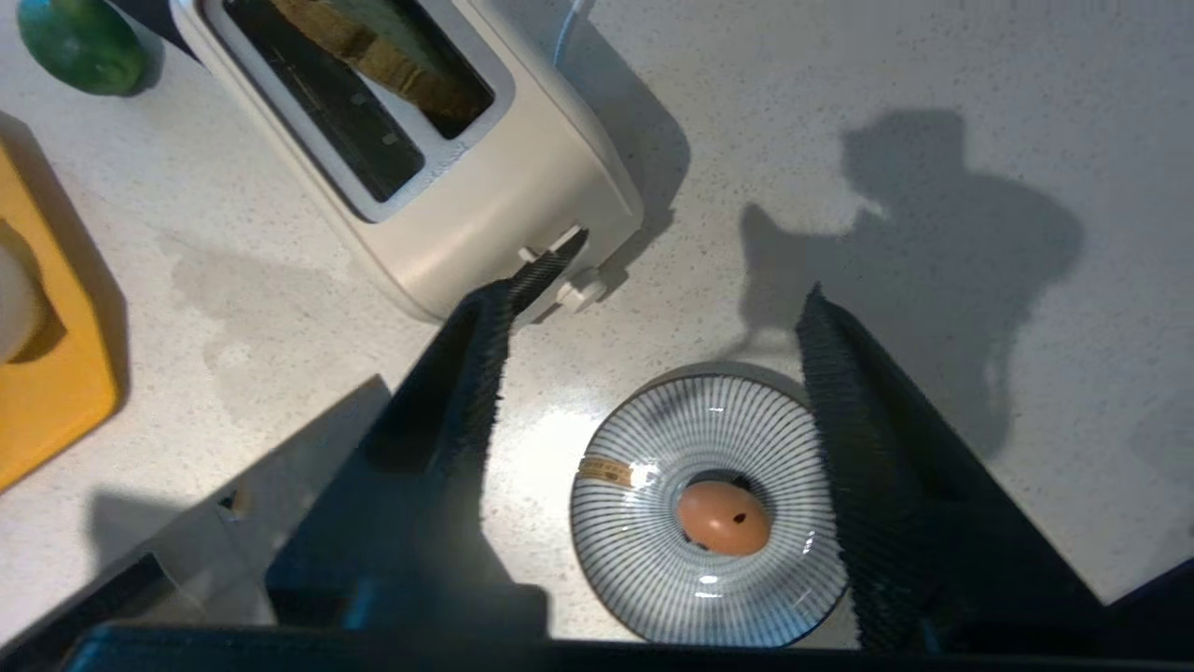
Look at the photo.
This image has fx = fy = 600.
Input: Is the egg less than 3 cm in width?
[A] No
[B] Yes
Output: [A]
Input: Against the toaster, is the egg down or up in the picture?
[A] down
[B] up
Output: [A]
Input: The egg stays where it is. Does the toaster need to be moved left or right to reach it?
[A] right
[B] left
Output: [A]
